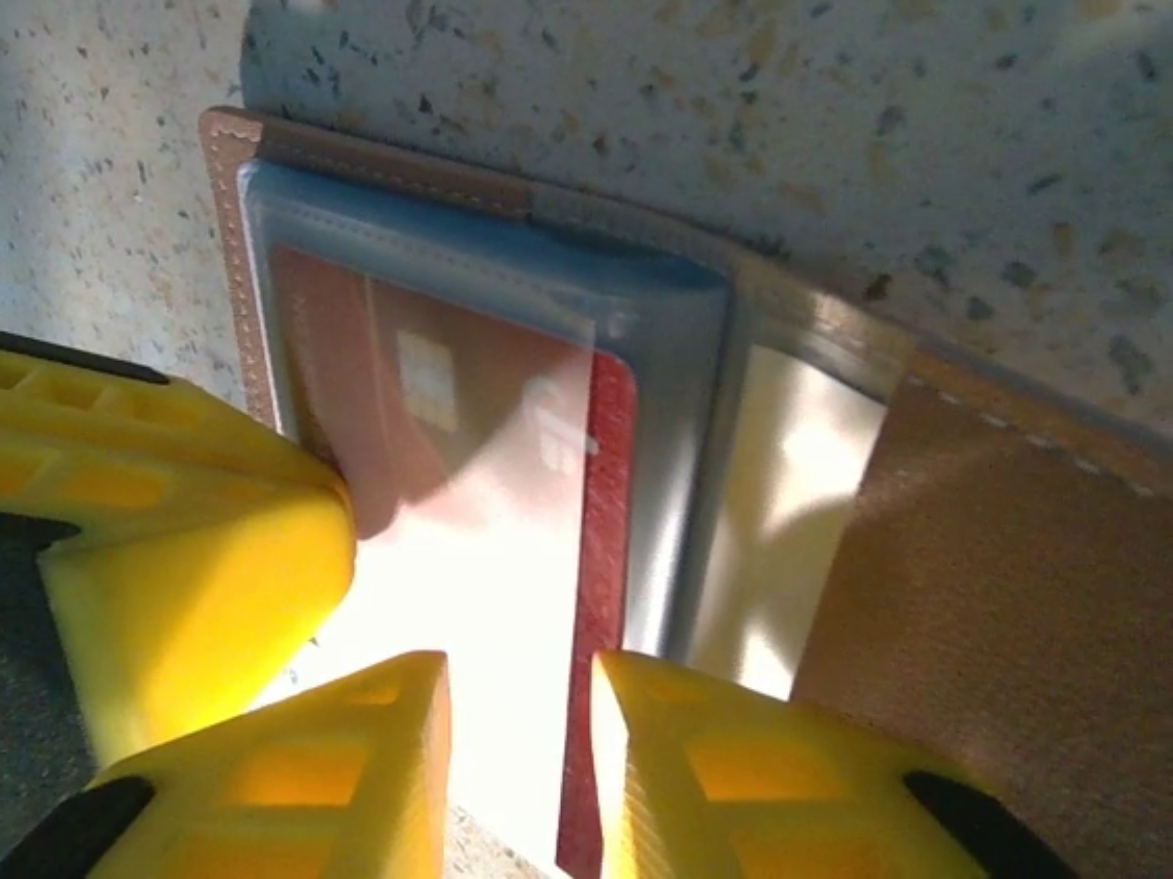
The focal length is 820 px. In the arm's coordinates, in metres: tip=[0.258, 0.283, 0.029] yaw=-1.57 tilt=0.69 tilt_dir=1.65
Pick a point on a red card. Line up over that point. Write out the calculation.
Red card: pixel (611, 507)
Where the gripper would land: (562, 649)
Error right in the image ≈ 0.005 m
Error up in the image ≈ 0.023 m
Image right, in the arm's axes = (cos(yaw), sin(yaw)) = (cos(-1.57), sin(-1.57)) = (0.001, -1.000)
Image up, in the arm's axes = (-sin(yaw), cos(yaw)) = (1.000, 0.001)
Move = error right * image right + error up * image up = 0.005 * (0.001, -1.000) + 0.023 * (1.000, 0.001) = (0.023, -0.005) m
Target = tip + move = (0.258, 0.283) + (0.023, -0.005) = (0.281, 0.278) m
Length of the move = sqrt(0.023^2 + (-0.005)^2) = 0.024 m
Lined up already (within 0.02 m)? 0.024 >= 0.02, so no
